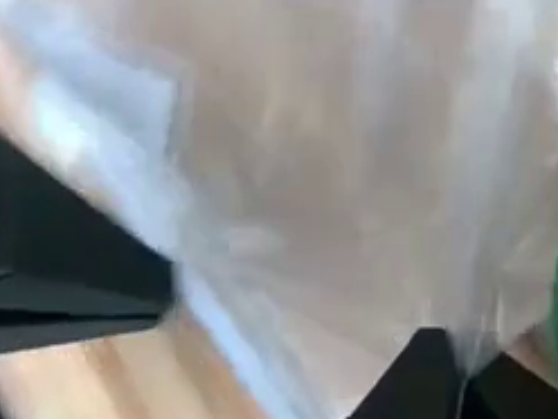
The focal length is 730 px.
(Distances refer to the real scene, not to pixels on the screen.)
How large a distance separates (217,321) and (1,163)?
0.183ft

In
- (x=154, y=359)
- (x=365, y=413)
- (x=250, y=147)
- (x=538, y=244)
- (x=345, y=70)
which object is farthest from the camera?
(x=154, y=359)

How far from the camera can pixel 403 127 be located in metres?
0.114

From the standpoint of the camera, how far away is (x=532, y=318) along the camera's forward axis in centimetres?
10.2

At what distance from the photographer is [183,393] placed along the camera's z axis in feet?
0.639

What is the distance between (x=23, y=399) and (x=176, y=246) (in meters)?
0.153

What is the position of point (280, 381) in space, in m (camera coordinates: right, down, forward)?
(0.001, 0.036, 0.150)

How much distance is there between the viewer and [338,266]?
0.133m

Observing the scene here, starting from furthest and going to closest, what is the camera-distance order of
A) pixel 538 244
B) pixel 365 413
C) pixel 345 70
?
pixel 345 70
pixel 538 244
pixel 365 413

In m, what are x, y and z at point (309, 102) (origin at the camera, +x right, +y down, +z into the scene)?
(0.006, -0.019, 0.129)

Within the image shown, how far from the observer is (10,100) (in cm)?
21.1

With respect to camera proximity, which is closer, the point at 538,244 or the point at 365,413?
the point at 365,413

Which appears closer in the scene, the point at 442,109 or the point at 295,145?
the point at 442,109

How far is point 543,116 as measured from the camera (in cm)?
9.5

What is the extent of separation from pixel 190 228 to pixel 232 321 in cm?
2.2

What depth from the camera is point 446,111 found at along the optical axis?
4.21 inches

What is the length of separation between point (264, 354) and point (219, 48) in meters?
0.062

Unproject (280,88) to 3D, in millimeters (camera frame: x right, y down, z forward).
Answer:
(1, -22, 134)

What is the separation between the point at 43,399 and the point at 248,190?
16.5 centimetres

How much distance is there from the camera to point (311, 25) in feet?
0.408

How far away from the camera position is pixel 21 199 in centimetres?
12.8

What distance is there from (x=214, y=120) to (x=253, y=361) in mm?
51

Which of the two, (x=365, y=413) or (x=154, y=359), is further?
(x=154, y=359)
